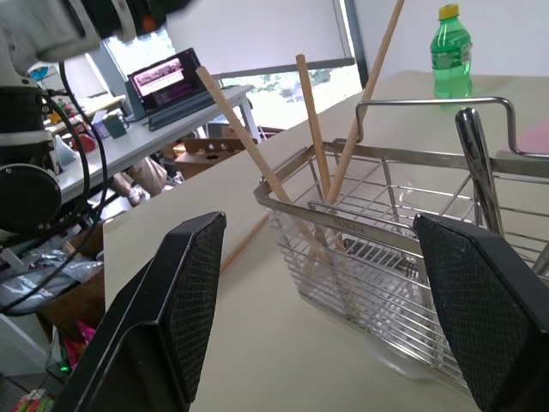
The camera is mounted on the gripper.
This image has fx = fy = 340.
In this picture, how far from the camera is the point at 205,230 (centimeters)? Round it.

~8 cm

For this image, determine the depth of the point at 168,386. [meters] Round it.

~0.06 m

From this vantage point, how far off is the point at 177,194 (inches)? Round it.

~26 in

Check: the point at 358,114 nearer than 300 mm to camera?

yes

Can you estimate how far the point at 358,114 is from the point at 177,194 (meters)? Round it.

~0.49 m

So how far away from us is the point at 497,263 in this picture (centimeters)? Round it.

~7 cm

